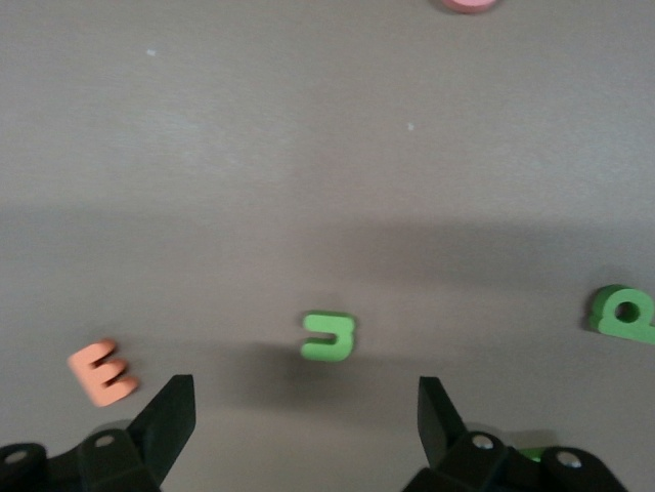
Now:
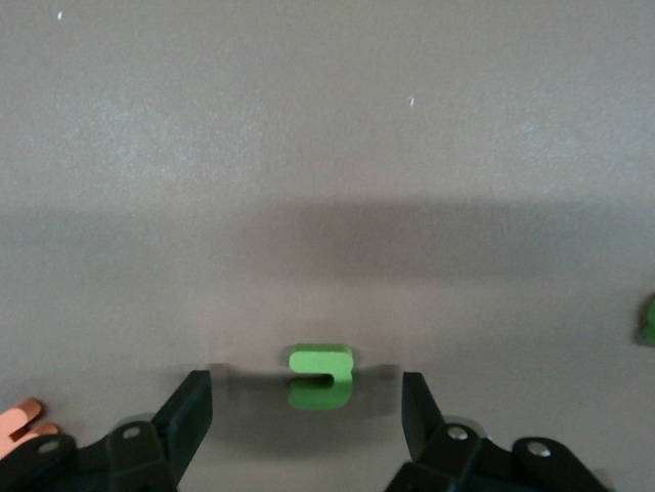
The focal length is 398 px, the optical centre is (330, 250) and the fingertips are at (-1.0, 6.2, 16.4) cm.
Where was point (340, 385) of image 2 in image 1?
[343, 343]
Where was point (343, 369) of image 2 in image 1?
[346, 331]
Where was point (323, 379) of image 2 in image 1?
[329, 338]
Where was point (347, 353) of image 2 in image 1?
[350, 318]
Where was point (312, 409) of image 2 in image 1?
[319, 360]
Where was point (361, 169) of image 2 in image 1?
[368, 177]
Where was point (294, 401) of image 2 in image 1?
[304, 353]
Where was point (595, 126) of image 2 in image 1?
[554, 153]
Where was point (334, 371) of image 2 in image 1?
[338, 332]
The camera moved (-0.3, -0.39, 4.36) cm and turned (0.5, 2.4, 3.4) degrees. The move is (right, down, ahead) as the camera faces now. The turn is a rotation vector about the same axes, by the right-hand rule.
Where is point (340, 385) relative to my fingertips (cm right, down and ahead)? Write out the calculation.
Same point in image 1: (343, 343)
Lens distortion: small
Corrected for the turn = (343, 343) rotated by (-0.5, -2.4, -3.4) degrees = (332, 346)
Shift in y = 346 - 385 = -39 px
Pixels from centre = 346 - 250 = 96 px
Depth = (focal length × move down - pixels from centre × move ahead) / shift = (398 × (-0.39) - 96 × 4.36) / (-39) = (-155.22 - 418.56) / (-39) = -573.78 / (-39) = 14.7 cm
Right of the camera = (x - centre x) × depth / focal length = (340 - 330) × 14.7 / 398 = 0.4 cm
Down from the camera = (y - centre y) × depth / focal length = (385 - 250) × 14.7 / 398 = 5.0 cm
From the fingertips = (right, down, depth) - fingertips = (0.4, 5.0, 14.7) - (-1.0, 6.2, 16.4) = (1.4, -1.2, -1.7) cm
Would closing now pinch that exact spot? maybe
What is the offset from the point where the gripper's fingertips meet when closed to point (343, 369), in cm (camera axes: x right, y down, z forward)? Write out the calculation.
Same point in image 1: (346, 331)
Lens distortion: small
Corrected for the turn = (346, 331) rotated by (-0.5, -2.4, -3.4) degrees = (334, 334)
Shift in y = 334 - 369 = -35 px
Pixels from centre = 334 - 250 = 84 px
Depth = (focal length × move down - pixels from centre × move ahead) / shift = (398 × (-0.39) - 84 × 4.36) / (-35) = (-155.22 - 366.24) / (-35) = -521.46 / (-35) = 14.9 cm
Right of the camera = (x - centre x) × depth / focal length = (343 - 330) × 14.9 / 398 = 0.5 cm
Down from the camera = (y - centre y) × depth / focal length = (369 - 250) × 14.9 / 398 = 4.5 cm
From the fingertips = (right, down, depth) - fingertips = (0.5, 4.5, 14.9) - (-1.0, 6.2, 16.4) = (1.5, -1.7, -1.5) cm
Would closing now pinch that exact spot? no
